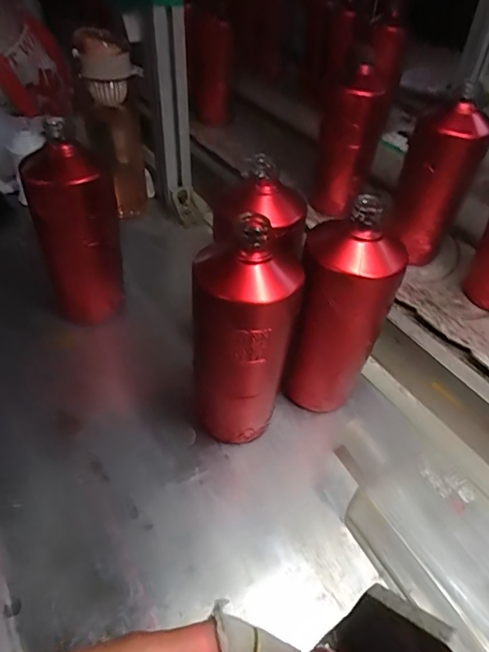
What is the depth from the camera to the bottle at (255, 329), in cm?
38.0
